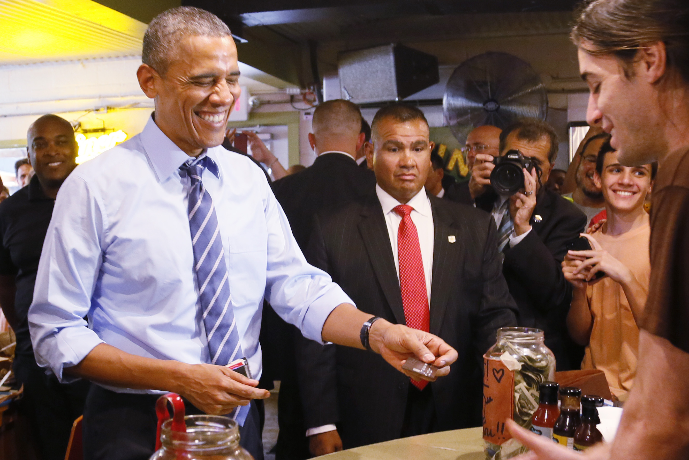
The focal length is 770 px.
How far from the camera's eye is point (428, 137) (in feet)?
9.57

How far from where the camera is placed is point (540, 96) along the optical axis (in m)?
6.34

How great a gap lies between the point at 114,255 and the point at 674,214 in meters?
1.27

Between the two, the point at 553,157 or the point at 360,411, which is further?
the point at 553,157

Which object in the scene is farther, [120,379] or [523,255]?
[523,255]

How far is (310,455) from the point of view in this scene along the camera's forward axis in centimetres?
274

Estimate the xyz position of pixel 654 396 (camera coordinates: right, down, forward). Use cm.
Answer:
(39, 21, 96)

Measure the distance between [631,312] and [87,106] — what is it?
738cm

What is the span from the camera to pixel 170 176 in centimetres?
189

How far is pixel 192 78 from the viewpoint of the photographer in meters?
1.85

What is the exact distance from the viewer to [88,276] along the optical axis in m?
1.77

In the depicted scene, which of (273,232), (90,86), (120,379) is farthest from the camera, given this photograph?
(90,86)

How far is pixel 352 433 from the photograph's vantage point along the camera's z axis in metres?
2.52

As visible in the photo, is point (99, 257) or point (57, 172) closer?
point (99, 257)

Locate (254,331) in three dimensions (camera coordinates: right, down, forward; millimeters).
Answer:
(-237, 266, 1985)

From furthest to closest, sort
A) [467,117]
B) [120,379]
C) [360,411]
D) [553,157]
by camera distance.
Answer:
1. [467,117]
2. [553,157]
3. [360,411]
4. [120,379]

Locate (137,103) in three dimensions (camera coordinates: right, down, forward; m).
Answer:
(-2.30, -1.39, 8.55)

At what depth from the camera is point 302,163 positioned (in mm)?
8726

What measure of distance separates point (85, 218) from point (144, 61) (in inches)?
18.6

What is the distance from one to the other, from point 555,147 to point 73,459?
2.56 m

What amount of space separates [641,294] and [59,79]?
7.84 m

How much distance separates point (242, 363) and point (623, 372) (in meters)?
1.47

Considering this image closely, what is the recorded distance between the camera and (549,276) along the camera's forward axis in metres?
2.91
